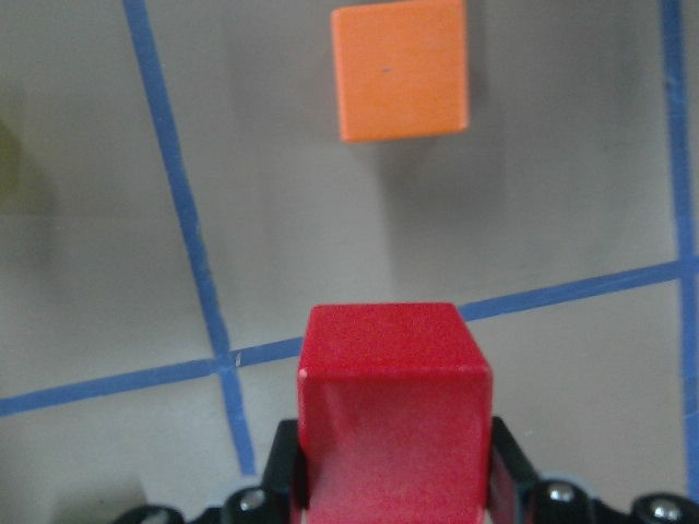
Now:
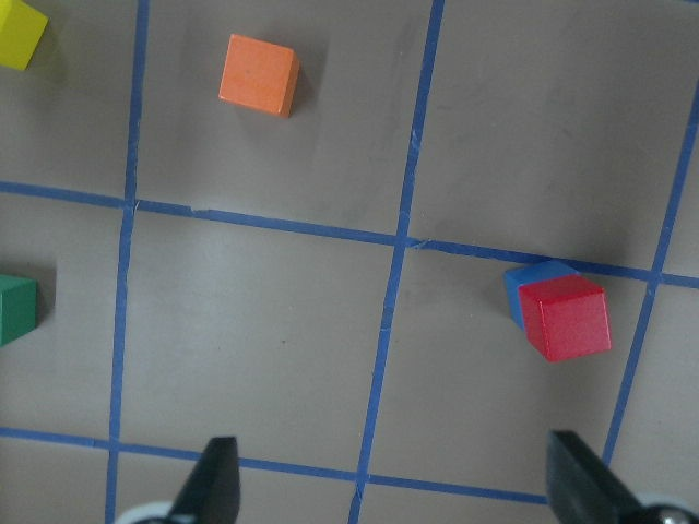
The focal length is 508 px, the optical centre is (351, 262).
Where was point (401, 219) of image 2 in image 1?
[681, 231]
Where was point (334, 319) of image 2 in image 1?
[610, 429]
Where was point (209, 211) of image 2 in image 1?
hidden
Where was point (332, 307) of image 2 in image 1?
[602, 412]
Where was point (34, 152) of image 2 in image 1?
[48, 334]
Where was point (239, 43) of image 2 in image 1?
[354, 21]
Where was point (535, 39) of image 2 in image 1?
out of view
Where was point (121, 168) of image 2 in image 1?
[195, 312]
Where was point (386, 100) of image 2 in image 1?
[606, 42]
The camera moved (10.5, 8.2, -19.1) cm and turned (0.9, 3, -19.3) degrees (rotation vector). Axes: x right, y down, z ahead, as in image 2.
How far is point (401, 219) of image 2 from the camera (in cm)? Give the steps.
Same point in image 1: (681, 231)
Lens distortion: small
Corrected for the turn = (681, 231) rotated by (-0.9, -3, 19.3) degrees = (636, 343)
Disparity in x = 636 - 401 = 235 px
Pixels from centre = 636 - 351 = 285 px
Depth = (focal length * move right - pixels from centre * move ahead) / disparity = (508 * 10.5 - 285 * (-19.1)) / 235 = (5334 - (-5443.5)) / 235 = 10777.5 / 235 = 45.9 cm
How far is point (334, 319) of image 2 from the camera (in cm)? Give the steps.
Same point in image 1: (610, 429)
Lens distortion: small
Corrected for the turn = (610, 429) rotated by (-0.9, -3, 19.3) degrees = (510, 505)
Disparity in y = 505 - 319 = 186 px
Pixels from centre = 505 - 262 = 243 px
Depth = (focal length * move down - pixels from centre * move ahead) / disparity = (508 * 8.2 - 243 * (-19.1)) / 186 = (4165.6 - (-4641.3)) / 186 = 8806.9 / 186 = 47.3 cm
